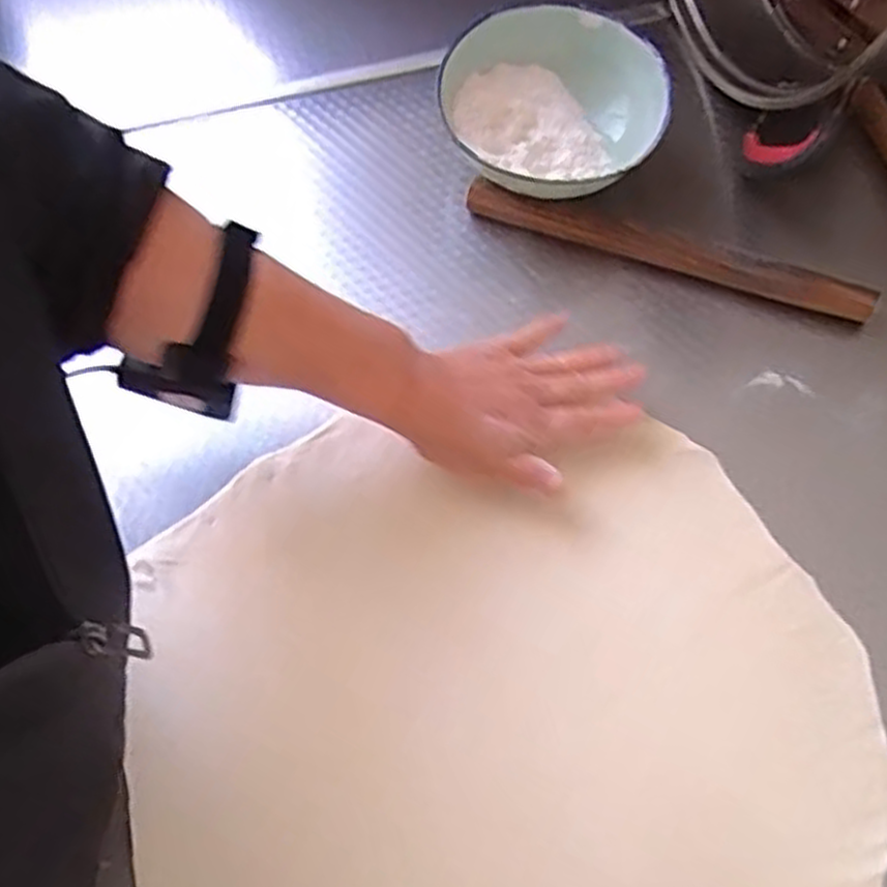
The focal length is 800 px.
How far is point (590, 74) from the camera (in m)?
0.535
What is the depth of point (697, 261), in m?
0.548
